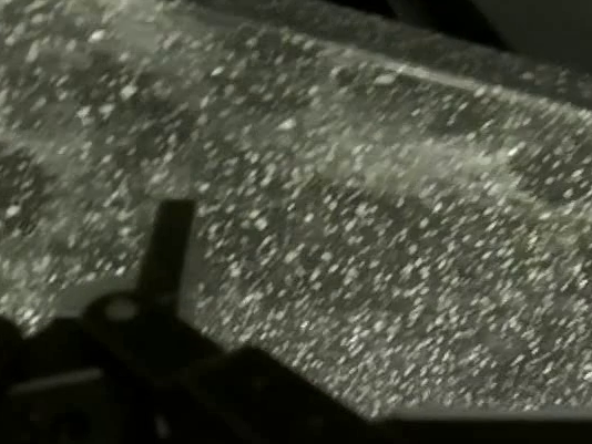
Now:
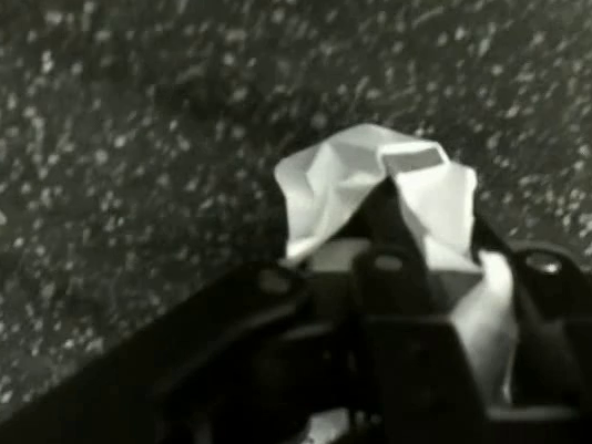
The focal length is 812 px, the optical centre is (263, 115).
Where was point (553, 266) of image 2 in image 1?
on the gripper
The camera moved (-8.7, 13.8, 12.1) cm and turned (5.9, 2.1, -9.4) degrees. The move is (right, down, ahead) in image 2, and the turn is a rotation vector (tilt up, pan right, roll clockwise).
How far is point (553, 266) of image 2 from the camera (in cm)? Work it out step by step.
Match in image 1: it moves with the camera, so can't triangulate
Estimated depth ≈ 12.5 cm
